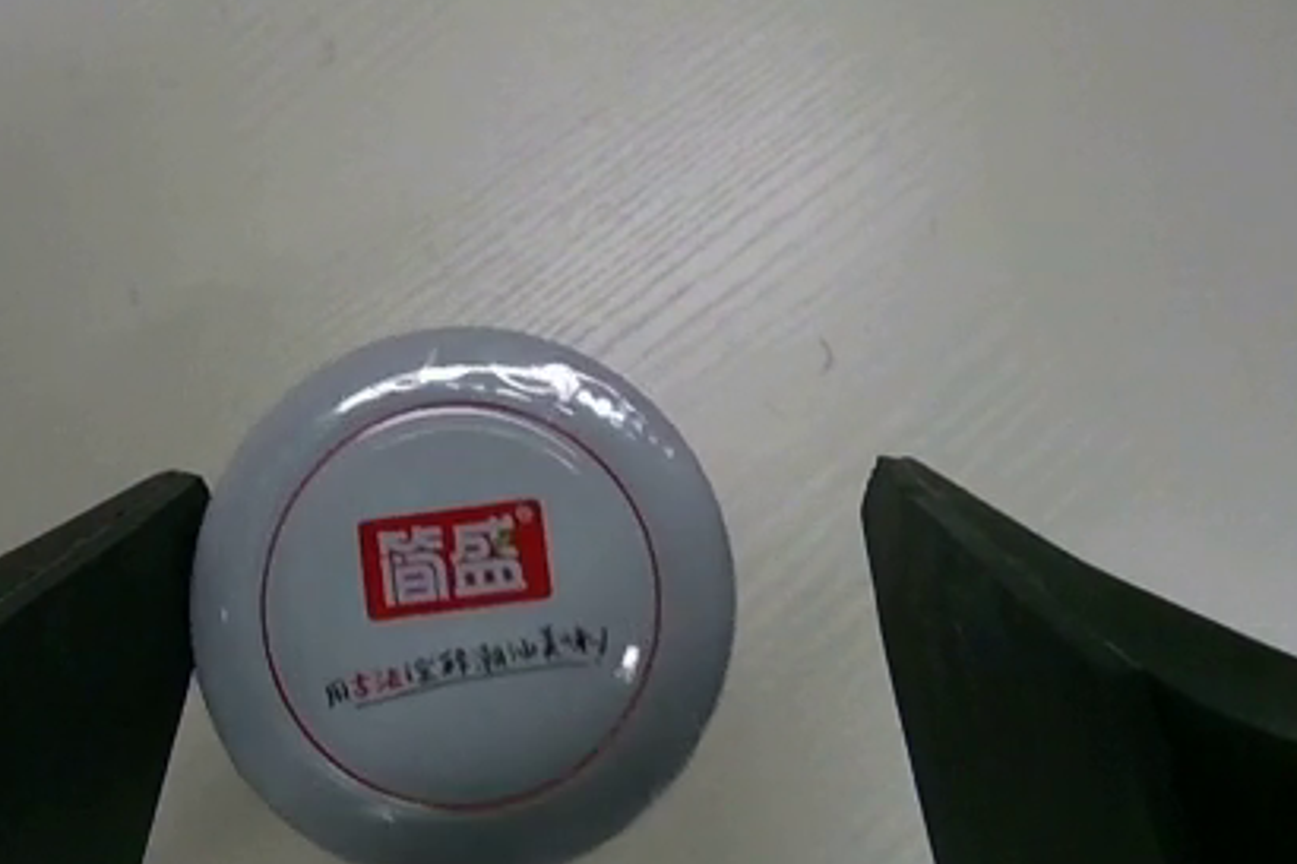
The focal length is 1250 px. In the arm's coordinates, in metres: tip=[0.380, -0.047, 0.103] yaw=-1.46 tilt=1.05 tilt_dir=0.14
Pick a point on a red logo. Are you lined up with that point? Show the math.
Red logo: pixel (463, 558)
Where the gripper would land if it went straight down: (536, 495)
Gap right in the picture ≈ -0.007 m
Gap up in the picture ≈ -0.007 m
Picture right, in the arm's axes = (cos(yaw), sin(yaw)) = (cos(-1.46), sin(-1.46)) = (0.111, -0.994)
Picture up, in the arm's axes = (-sin(yaw), cos(yaw)) = (0.994, 0.111)
Move = gap right · picture right + gap up · picture up = -0.007 · (0.111, -0.994) + (-0.007) · (0.994, 0.111) = (-0.008, 0.006) m
Target = tip + move = (0.380, -0.047) + (-0.008, 0.006) = (0.372, -0.041) m
Length of the move = √((-0.008)² + 0.006²) = 0.010 m
Lined up (within 0.02 m)? 0.010 < 0.02, so yes
